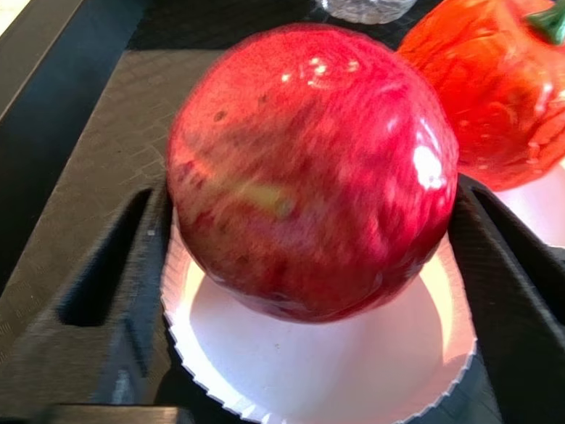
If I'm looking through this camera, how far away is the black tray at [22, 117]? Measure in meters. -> 0.171
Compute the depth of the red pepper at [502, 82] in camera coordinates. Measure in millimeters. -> 152
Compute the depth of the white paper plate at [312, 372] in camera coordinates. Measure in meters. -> 0.139
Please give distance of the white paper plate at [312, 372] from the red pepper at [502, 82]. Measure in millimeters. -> 109
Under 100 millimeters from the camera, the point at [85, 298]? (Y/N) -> Y.
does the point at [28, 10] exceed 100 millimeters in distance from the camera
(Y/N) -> Y.
